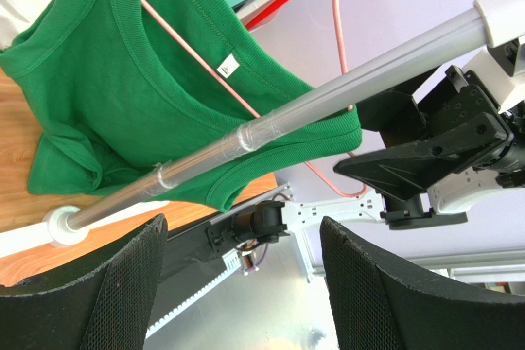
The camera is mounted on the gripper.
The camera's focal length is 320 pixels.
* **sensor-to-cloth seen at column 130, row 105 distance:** 32.6 cm
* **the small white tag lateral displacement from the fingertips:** 1.2 cm left
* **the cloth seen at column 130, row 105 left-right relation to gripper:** left
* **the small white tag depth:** 25.9 cm
